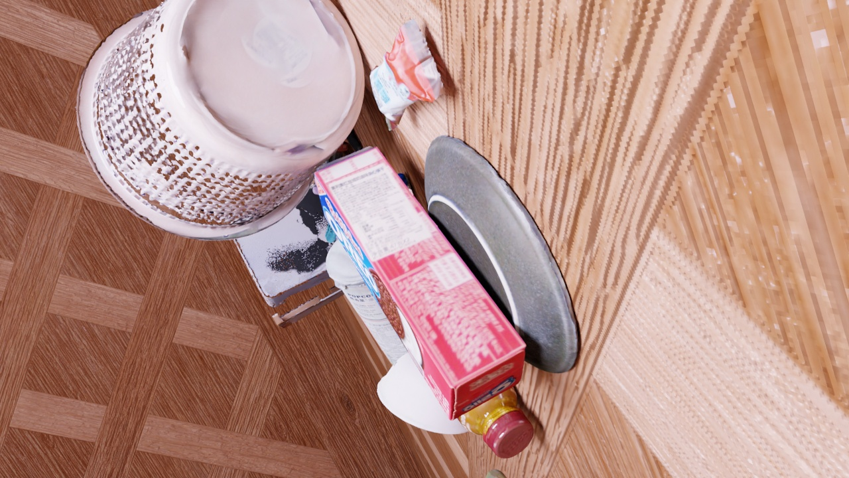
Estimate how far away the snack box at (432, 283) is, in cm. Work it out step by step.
Opposite edges: (349, 154), (494, 395)
Real size ~ 19.9 cm
Size in pixels = sqrt((494 - 349)**2 + (395 - 154)**2) = 281 px
Focal length ~ 610 px
Distance = focal length * real size / size in pixels = 610 * 19.9 / 281 = 43.2 cm
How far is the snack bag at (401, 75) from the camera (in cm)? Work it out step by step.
Opposite edges: (400, 26), (435, 99)
Real size ~ 5.1 cm
Size in pixels = sqrt((435 - 400)**2 + (99 - 26)**2) = 81 px
Distance = focal length * real size / size in pixels = 610 * 5.1 / 81 = 38.4 cm
